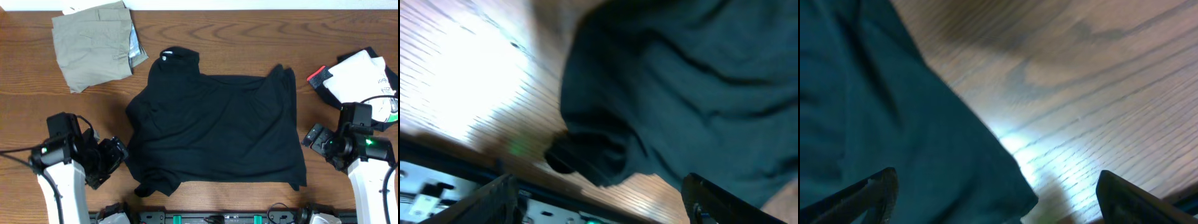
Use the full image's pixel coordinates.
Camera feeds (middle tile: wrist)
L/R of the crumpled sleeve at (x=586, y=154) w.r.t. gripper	left
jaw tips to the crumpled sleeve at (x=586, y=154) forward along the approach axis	92 millimeters
